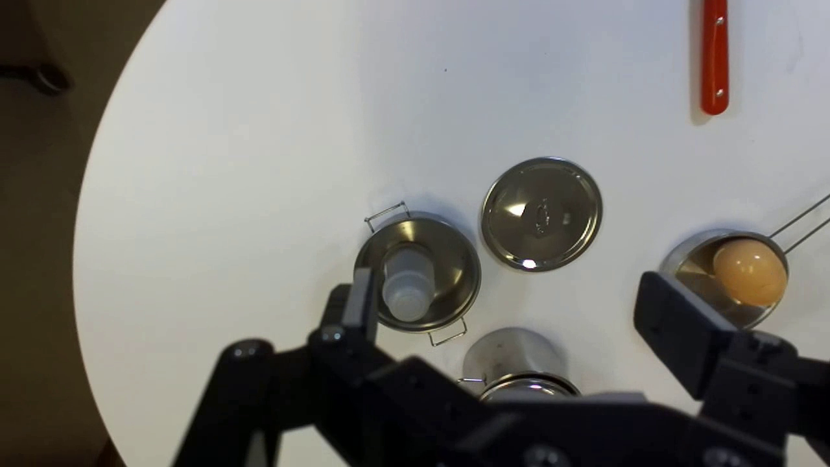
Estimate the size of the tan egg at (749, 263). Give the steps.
Actual size ≈ 5.3 cm
Opposite edges: (748, 305), (751, 239)
Apparent size = √((751 - 748)² + (305 - 239)²) = 66 px
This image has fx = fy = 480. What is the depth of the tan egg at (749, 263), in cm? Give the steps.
Depth = focal length · actual size / apparent size = 480 · 5.3 / 66 = 38.5 cm
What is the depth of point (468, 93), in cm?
35.8
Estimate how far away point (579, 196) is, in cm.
38.3
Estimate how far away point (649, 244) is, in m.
0.402
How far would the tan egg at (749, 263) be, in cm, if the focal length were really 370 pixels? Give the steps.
Depth = focal length · actual size / apparent size = 370 · 5.3 / 66 = 29.7 cm
